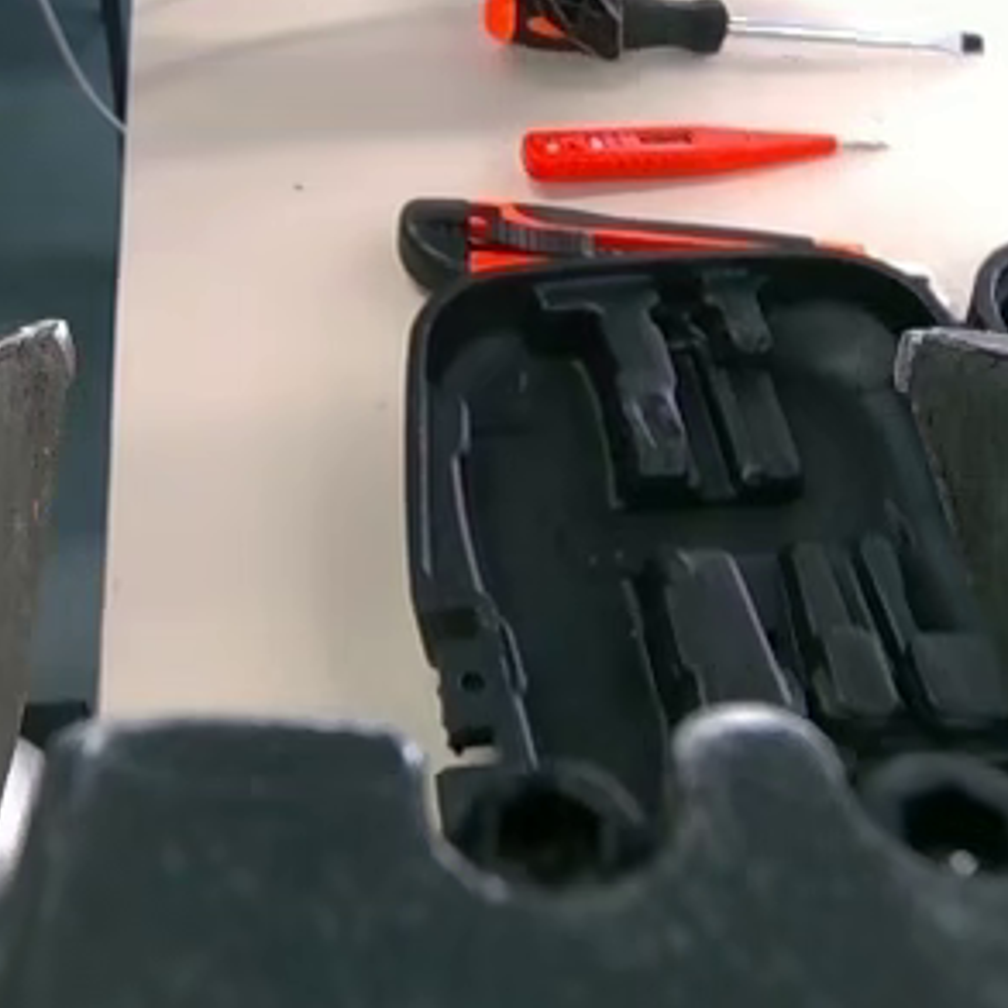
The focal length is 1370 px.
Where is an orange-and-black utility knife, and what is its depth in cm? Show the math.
Pixel: (452, 239)
Opposite edges: (400, 245), (848, 245)
Apparent size = 848 − 400 = 448 px
Physical size ≈ 11.8 cm
Depth = focal length × physical size / apparent size = 1370 × 11.8 / 448 = 36.1 cm
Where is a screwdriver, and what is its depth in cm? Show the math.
Pixel: (559, 153)
Opposite edges: (524, 153), (837, 153)
Apparent size = 837 − 524 = 313 px
Physical size ≈ 9.6 cm
Depth = focal length × physical size / apparent size = 1370 × 9.6 / 313 = 42.0 cm
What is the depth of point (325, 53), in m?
0.45
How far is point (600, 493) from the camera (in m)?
0.31
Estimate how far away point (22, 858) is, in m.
0.05
